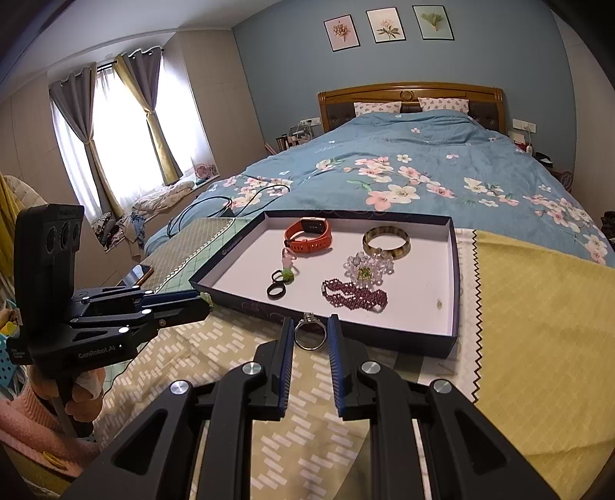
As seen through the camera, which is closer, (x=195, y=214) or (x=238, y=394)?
(x=238, y=394)

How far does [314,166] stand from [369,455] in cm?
99.3

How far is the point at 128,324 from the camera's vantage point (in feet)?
0.383

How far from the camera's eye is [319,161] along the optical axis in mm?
966

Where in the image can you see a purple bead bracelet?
(354, 296)

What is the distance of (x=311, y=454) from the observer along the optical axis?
0.417 ft

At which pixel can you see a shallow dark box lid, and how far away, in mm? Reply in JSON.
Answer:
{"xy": [456, 269], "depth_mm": 200}

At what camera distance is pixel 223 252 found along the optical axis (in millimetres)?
324

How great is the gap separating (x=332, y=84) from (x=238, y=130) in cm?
120.2

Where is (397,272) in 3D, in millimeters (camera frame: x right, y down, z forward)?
(99, 7, 251)

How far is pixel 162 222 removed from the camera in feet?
6.177

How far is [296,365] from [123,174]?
8.558ft

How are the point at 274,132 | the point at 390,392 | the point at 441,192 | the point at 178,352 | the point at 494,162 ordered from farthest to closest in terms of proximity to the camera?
the point at 274,132
the point at 494,162
the point at 441,192
the point at 178,352
the point at 390,392

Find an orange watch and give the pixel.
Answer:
(309,235)

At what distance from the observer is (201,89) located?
178.2cm

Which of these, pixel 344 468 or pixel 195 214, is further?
pixel 195 214

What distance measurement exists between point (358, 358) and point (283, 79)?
290.3 centimetres

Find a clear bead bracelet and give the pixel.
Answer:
(369,269)

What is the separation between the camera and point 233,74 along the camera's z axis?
79.57 inches

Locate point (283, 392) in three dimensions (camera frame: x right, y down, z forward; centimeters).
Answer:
(-0.9, 4.4, 7.4)

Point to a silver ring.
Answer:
[310, 335]

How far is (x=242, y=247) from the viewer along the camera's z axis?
1.167 ft

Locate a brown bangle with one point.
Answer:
(386, 240)
